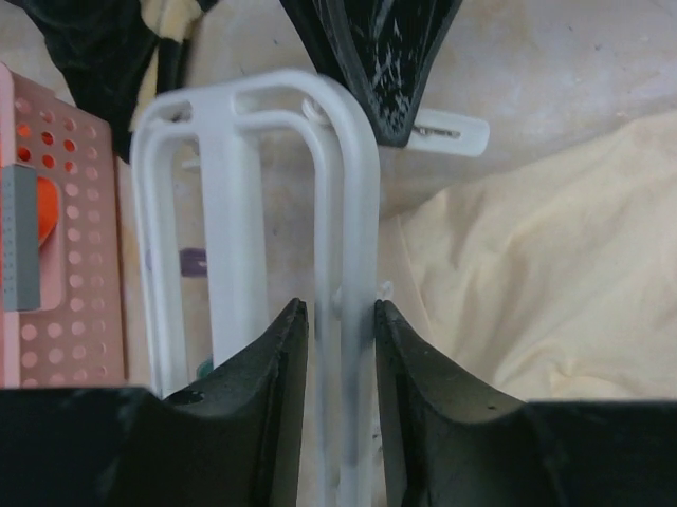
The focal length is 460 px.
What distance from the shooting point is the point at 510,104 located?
0.23 m

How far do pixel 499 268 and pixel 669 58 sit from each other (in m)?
0.12

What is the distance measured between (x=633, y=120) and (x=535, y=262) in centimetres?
8.1

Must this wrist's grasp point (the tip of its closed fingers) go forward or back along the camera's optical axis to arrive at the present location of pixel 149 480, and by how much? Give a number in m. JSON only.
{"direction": "back", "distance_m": 0.109}

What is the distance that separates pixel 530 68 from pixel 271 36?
0.16m

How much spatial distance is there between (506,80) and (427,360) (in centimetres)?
19.5

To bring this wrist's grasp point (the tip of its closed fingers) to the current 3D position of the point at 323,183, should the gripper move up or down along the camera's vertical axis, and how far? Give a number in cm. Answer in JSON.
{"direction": "up", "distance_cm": 4.1}

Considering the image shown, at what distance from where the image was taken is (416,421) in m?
0.07

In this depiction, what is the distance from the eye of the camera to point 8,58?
1.286ft

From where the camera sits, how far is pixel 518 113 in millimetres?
233

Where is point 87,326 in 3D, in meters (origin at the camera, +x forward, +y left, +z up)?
(0.286, 0.158, -0.046)

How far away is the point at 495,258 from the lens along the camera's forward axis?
0.23m

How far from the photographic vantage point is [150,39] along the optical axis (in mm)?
311

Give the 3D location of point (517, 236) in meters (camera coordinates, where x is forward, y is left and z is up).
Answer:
(0.229, -0.090, 0.009)

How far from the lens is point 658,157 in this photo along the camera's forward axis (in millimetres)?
209

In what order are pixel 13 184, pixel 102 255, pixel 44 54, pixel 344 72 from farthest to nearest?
pixel 44 54
pixel 102 255
pixel 13 184
pixel 344 72

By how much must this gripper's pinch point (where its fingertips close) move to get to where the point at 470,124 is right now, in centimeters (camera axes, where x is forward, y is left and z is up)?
(2.0, -4.8, 6.8)

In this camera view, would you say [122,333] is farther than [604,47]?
Yes

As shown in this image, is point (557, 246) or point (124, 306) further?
point (124, 306)

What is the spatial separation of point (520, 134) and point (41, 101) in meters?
0.28

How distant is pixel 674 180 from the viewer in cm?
20.6

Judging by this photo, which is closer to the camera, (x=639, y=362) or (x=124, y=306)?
(x=639, y=362)

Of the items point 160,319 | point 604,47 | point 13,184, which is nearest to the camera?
point 160,319

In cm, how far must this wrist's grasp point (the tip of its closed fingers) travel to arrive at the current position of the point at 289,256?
13.3

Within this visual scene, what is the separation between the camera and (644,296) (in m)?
0.20

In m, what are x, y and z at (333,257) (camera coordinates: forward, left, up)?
(0.144, 0.002, -0.001)

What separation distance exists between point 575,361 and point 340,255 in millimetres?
135
